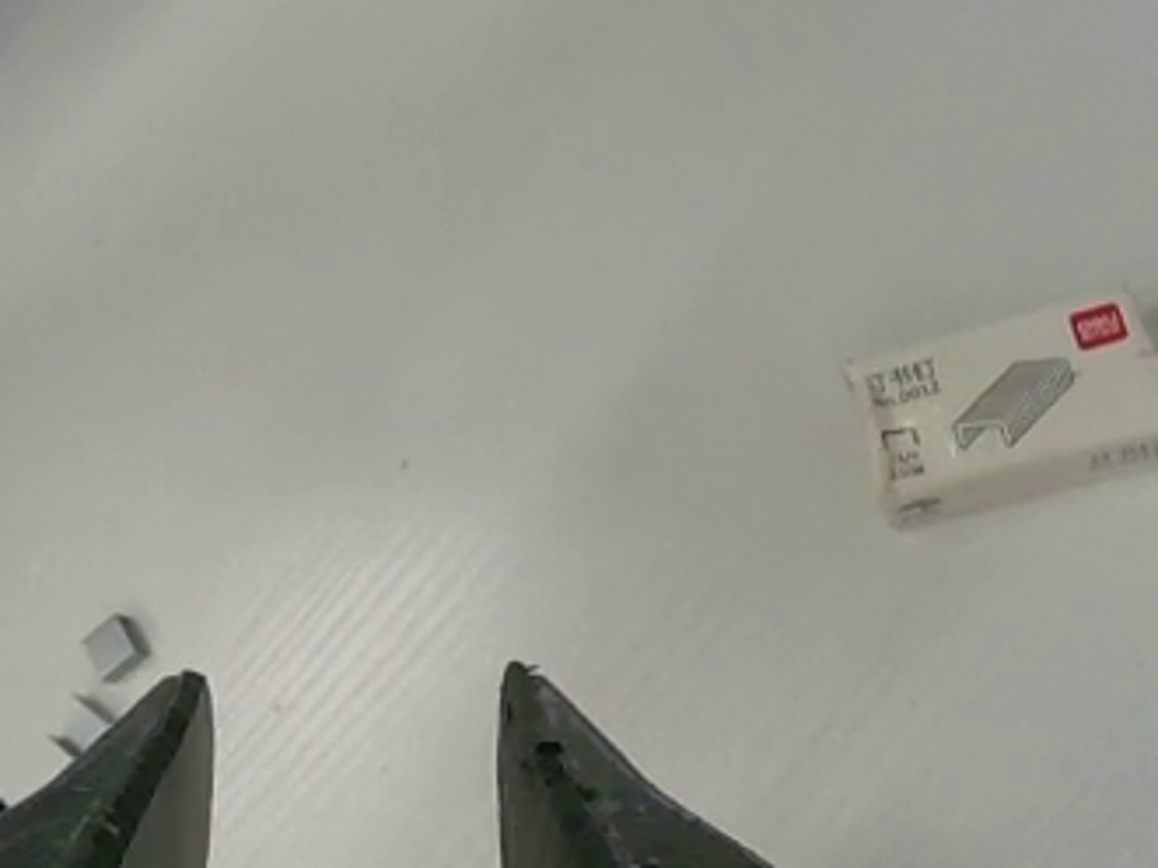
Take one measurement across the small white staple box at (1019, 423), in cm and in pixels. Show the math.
Actual size ≈ 3.3 cm
Edges: (995, 323), (1036, 493)
Size in pixels = √((1036 - 995)² + (493 - 323)²) = 175 px
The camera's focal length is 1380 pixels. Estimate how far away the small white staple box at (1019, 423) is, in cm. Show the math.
Depth = focal length × actual size / size in pixels = 1380 × 3.3 / 175 = 26.0 cm
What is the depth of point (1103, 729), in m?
0.246
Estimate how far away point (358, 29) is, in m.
0.363
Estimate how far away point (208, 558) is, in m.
0.341
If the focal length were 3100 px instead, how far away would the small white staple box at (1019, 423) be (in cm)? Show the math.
Depth = focal length × actual size / size in pixels = 3100 × 3.3 / 175 = 58.5 cm
